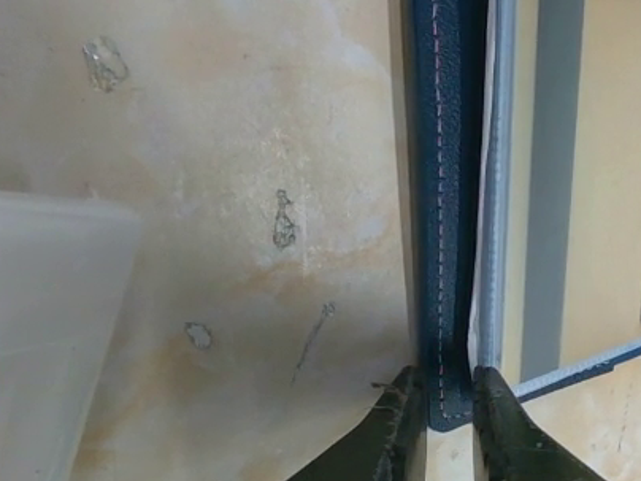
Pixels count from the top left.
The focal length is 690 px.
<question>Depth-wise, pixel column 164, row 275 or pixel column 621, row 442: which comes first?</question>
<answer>Pixel column 164, row 275</answer>
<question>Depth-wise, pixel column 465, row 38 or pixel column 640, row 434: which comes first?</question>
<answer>Pixel column 465, row 38</answer>
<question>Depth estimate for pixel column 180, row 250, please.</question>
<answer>5 inches</answer>
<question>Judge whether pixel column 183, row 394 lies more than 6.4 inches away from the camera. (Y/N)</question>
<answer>N</answer>
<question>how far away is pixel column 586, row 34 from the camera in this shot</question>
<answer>5 inches</answer>
